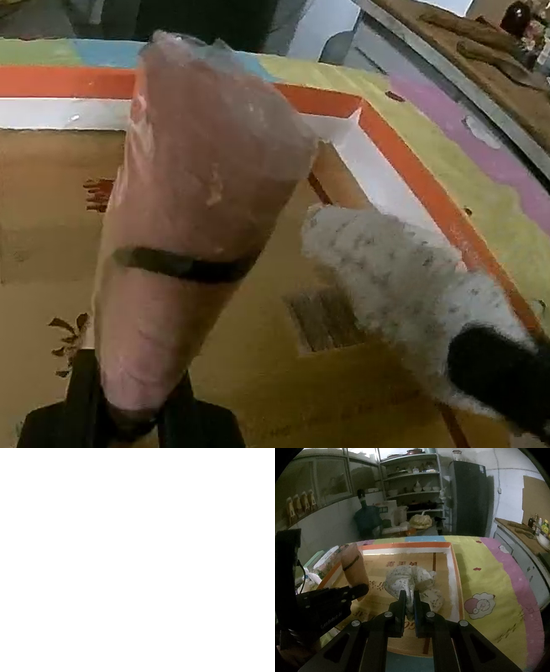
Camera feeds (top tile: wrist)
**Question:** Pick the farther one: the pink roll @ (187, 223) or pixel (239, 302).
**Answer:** pixel (239, 302)

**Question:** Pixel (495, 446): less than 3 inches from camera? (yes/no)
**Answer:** no

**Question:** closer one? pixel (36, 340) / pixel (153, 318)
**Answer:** pixel (153, 318)

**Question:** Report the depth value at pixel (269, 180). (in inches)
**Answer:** roughly 3 inches

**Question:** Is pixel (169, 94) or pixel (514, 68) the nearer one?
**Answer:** pixel (169, 94)

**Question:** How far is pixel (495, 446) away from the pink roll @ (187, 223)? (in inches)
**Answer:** roughly 7 inches

